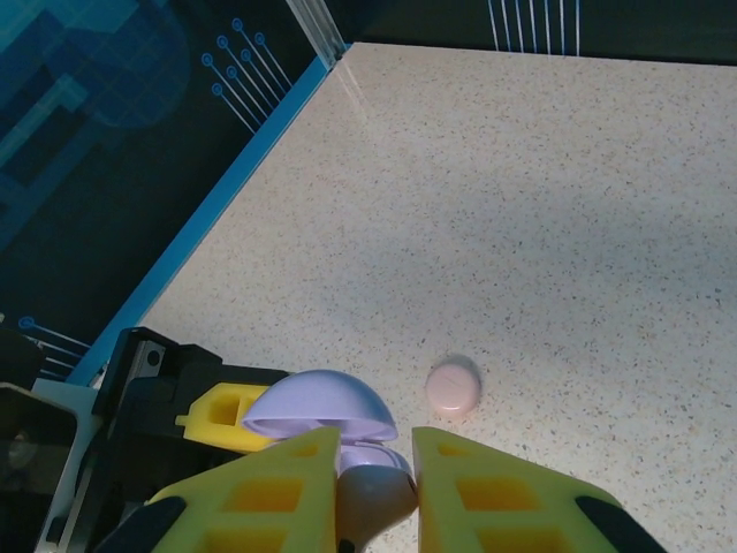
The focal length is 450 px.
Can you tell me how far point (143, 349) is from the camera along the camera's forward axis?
0.172 m

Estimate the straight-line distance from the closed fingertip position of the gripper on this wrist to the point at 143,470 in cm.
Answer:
10.4

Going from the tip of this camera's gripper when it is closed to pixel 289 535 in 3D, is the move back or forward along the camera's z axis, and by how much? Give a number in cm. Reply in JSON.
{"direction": "back", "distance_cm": 3.7}

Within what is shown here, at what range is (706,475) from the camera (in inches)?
12.65

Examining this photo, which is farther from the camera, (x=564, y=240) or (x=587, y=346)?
(x=564, y=240)

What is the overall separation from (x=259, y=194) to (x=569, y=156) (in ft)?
1.393

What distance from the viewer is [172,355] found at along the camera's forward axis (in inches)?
7.18

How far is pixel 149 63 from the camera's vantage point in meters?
0.608

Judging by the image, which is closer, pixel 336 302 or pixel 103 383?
pixel 103 383

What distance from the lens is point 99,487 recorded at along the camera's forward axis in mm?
143

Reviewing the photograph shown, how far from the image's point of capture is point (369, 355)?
1.556 feet

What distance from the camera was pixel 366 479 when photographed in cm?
8.5

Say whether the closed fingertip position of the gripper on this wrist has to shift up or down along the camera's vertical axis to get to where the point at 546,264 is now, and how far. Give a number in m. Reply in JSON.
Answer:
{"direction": "up", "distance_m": 0.051}

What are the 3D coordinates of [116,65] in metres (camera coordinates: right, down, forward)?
(-0.330, -0.281, 0.581)

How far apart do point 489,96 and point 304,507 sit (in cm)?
60.8

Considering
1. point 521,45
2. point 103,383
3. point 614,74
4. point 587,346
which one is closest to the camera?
point 103,383

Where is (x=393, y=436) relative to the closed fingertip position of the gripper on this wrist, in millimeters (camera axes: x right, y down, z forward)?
(5, 9, 34)

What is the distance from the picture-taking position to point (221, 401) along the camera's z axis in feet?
0.493

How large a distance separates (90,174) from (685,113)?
718 millimetres

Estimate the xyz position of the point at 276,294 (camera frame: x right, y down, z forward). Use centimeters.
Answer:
(-11.7, 1.6, 56.6)

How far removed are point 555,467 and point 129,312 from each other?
0.620 metres

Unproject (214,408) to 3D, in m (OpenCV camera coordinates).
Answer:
(-0.052, 0.042, 0.149)

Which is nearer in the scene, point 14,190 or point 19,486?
point 19,486

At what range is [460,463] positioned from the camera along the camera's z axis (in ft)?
0.239

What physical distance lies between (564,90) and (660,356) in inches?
13.26

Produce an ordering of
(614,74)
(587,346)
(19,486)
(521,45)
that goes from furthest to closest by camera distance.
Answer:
(521,45), (614,74), (587,346), (19,486)
